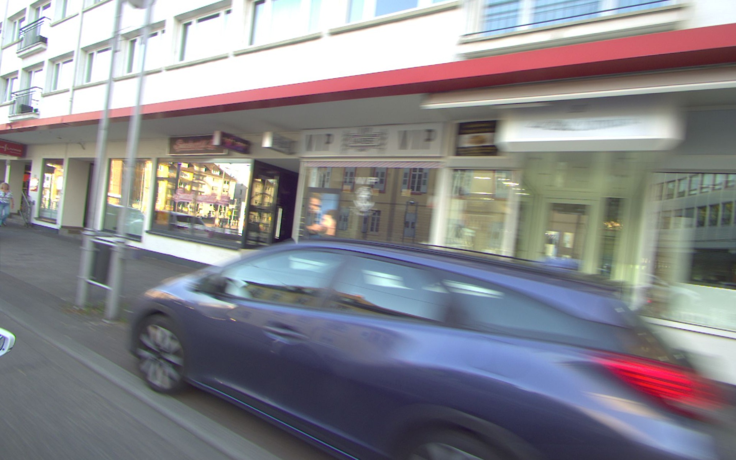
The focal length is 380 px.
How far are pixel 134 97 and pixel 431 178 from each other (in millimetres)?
8804

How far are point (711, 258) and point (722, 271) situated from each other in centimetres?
46

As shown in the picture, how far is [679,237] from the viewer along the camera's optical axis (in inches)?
201

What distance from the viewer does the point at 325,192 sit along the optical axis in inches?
301

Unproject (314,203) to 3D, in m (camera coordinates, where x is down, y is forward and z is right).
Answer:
(-0.72, 7.76, -1.12)

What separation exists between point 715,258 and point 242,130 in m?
14.6

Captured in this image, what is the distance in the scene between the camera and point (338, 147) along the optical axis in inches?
290

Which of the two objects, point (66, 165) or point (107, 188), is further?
point (66, 165)

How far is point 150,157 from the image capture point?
1114 centimetres

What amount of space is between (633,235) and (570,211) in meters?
2.79

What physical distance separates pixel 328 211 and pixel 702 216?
8.76m

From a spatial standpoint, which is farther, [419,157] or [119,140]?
[119,140]

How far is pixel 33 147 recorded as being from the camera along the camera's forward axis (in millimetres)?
15779

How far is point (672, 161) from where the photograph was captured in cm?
465

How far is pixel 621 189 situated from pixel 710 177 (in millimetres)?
1636

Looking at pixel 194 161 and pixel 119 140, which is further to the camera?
pixel 119 140

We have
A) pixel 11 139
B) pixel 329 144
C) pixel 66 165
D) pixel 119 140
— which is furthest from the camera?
pixel 66 165

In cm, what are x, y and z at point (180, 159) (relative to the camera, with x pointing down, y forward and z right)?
(-213, 1033, -516)

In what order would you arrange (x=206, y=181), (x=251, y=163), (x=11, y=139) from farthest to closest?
(x=11, y=139)
(x=206, y=181)
(x=251, y=163)

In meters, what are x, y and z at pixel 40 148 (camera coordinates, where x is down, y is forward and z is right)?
(-3.58, 15.34, -13.33)

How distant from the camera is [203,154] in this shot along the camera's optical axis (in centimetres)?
953

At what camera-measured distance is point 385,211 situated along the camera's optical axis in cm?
1366

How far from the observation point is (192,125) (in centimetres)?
884
